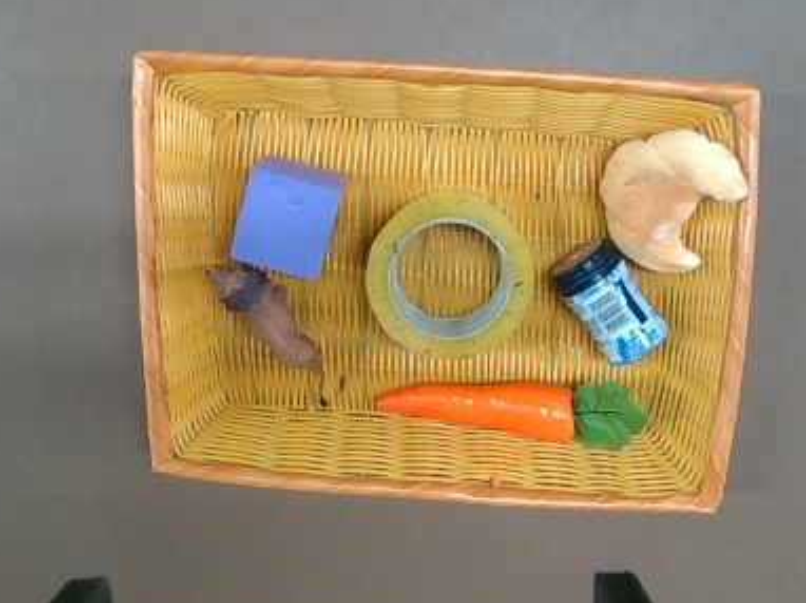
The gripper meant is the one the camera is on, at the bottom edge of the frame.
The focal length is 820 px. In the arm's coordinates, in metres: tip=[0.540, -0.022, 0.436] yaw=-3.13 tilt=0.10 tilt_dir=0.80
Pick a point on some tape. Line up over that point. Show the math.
Tape: at (448, 273)
Going straight down, the gripper lands at: (429, 262)
Error right in the picture ≈ 0.014 m
Error up in the picture ≈ -0.008 m
Picture right, in the arm's axes = (cos(yaw), sin(yaw)) = (cos(-3.13), sin(-3.13)) = (-1.000, -0.012)
Picture up, in the arm's axes = (-sin(yaw), cos(yaw)) = (0.012, -1.000)
Move = error right × picture right + error up × picture up = 0.014 × (-1.000, -0.012) + (-0.008) × (0.012, -1.000) = (-0.014, 0.008) m
Goal = tip + move = (0.540, -0.022) + (-0.014, 0.008) = (0.526, -0.014) m
Length of the move = √((-0.014)² + 0.008²) = 0.016 m
Already lined up (within 0.02 m)? 0.016 < 0.02, so yes
